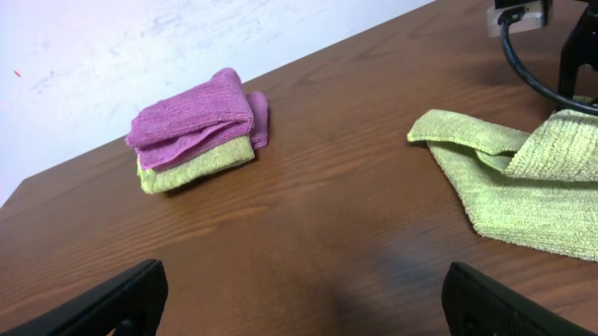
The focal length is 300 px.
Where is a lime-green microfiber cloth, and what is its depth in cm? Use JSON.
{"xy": [231, 154], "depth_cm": 37.7}
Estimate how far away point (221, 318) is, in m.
0.255
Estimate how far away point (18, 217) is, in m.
0.521
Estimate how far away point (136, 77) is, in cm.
56.3
